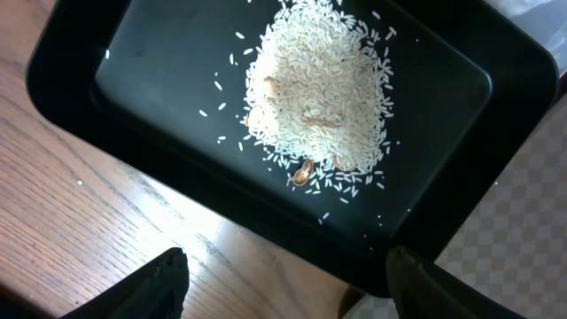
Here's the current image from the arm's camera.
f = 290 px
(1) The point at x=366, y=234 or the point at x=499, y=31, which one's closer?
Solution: the point at x=499, y=31
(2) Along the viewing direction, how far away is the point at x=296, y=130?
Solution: ~204 millimeters
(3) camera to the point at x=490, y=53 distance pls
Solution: ~190 millimeters
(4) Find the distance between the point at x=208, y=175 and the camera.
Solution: ~207 millimeters
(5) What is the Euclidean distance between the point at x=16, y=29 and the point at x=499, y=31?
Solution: ~304 millimeters
